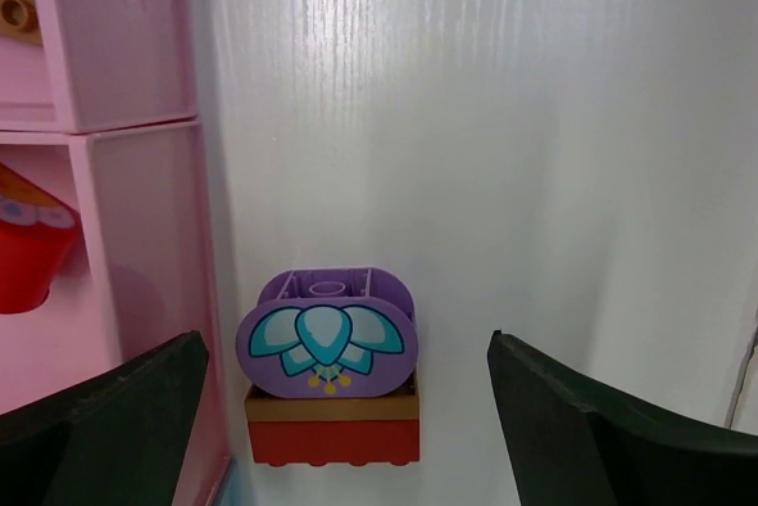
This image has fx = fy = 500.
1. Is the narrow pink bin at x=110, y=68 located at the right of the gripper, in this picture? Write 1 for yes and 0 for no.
0
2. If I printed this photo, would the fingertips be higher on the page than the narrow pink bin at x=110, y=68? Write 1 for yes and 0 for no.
0.
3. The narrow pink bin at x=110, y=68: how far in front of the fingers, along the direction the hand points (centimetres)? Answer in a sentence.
To be level with the narrow pink bin at x=110, y=68, the gripper must still advance 4.0 cm.
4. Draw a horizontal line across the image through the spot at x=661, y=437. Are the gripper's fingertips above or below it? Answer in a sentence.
In the image, the gripper's fingertips are above the spot at x=661, y=437.
